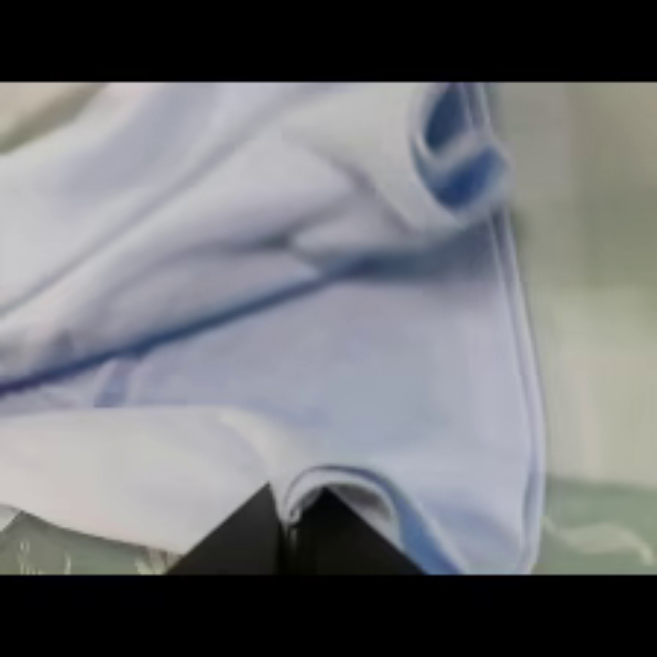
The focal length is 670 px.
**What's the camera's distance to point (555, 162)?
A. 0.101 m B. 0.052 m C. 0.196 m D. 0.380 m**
C

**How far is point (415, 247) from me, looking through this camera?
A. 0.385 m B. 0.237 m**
B

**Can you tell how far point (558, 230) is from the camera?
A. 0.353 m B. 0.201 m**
B

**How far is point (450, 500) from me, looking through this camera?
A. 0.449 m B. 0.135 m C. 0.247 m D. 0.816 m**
C

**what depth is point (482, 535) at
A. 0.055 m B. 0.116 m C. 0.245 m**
C

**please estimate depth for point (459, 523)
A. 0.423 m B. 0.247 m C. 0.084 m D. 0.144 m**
B

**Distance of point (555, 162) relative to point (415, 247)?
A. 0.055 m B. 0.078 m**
A

